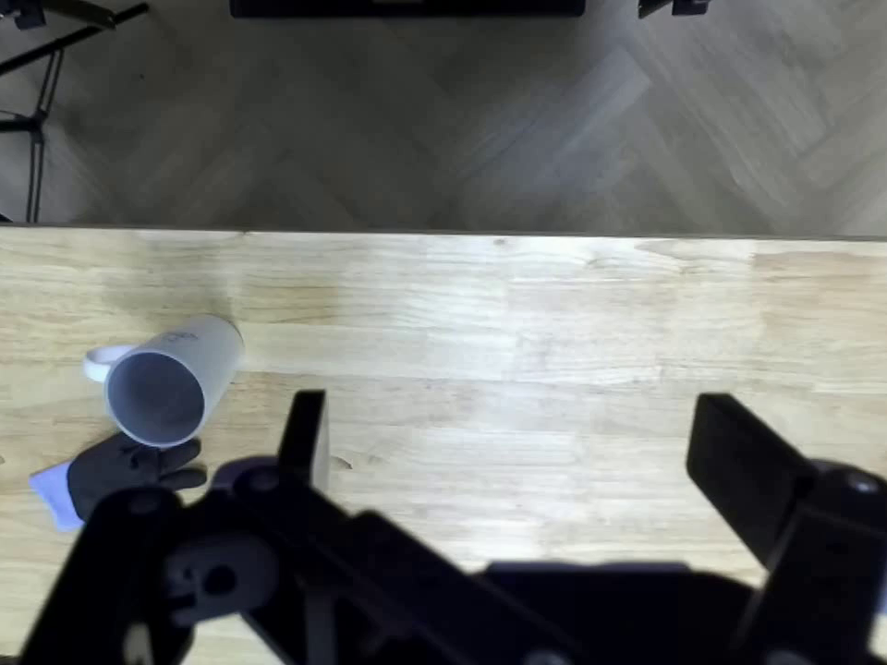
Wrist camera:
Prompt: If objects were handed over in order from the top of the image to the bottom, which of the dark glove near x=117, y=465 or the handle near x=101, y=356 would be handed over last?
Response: the dark glove

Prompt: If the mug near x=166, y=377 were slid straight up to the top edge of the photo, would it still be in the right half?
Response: no

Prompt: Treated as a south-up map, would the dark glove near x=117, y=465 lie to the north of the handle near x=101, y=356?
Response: yes

